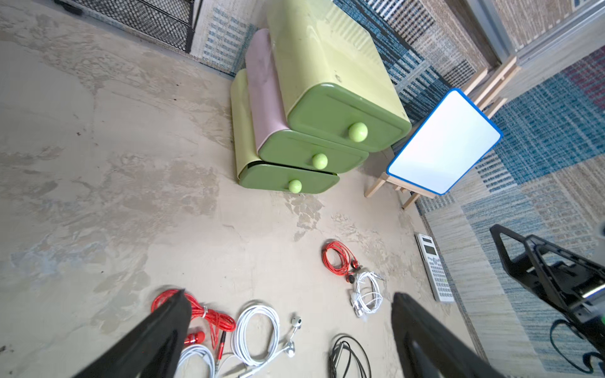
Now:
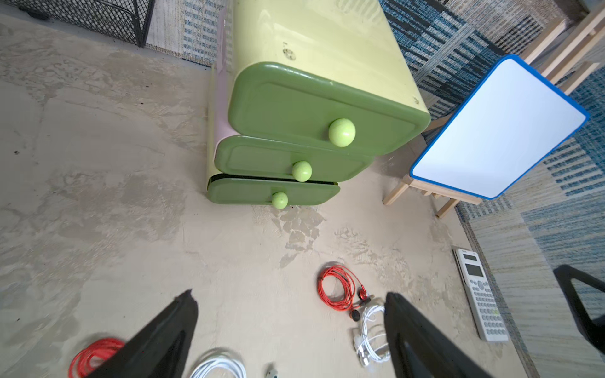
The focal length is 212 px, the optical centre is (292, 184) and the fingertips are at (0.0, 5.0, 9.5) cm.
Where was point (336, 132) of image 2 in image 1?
[355, 131]
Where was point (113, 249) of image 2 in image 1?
[167, 220]
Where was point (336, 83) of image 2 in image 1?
[363, 99]
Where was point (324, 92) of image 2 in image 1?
[355, 104]
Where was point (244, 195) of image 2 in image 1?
[268, 181]
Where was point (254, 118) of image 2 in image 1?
[305, 118]
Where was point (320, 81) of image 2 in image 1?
[355, 97]
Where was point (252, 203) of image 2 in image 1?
[270, 189]
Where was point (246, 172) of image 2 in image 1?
[278, 160]
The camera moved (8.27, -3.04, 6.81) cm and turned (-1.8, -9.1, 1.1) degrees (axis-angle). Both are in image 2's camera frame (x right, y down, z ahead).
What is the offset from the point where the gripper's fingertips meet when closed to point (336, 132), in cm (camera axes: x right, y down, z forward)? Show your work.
Match in image 1: (355, 131)
Lens distortion: small
Without the rotation = (355, 131) rotated by (1.8, 9.1, -1.1) degrees = (393, 119)
Disparity in x = 393 - 336 = 57 px
Pixels from centre = 393 - 292 = 101 px
Depth = (focal length · move right - pixels from centre · move ahead) / disparity = (212 · 8.27 - 101 · 6.81) / 57 = (1753.24 - 687.81) / 57 = 1065.43 / 57 = 18.7 cm
Right of the camera ≈ 3.9 cm
Down from the camera ≈ -4.2 cm
Offset = (right, down, depth) - fingertips = (3.9, -4.2, 18.7) - (0.0, 5.0, 9.5) = (3.9, -9.2, 9.2) cm
If I closed now, would that point be between the fingertips? no
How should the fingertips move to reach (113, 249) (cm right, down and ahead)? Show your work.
Match in image 1: (167, 220)
Lens distortion: small
Without the rotation = (167, 220) rotated by (1.8, 9.1, -1.1) degrees = (210, 213)
Disparity in x = 210 - 113 = 97 px
Pixels from centre = 210 - 292 = -82 px
Depth = (focal length · move right - pixels from centre · move ahead) / disparity = (212 · 8.27 - (-82) · 6.81) / 97 = (1753.24 - (-558.42)) / 97 = 2311.66 / 97 = 23.8 cm
Right of the camera ≈ -20.2 cm
Down from the camera ≈ 7.0 cm
Offset = (right, down, depth) - fingertips = (-20.2, 7.0, 23.8) - (0.0, 5.0, 9.5) = (-20.2, 2.0, 14.3) cm
If I closed now, would that point be between the fingertips? no
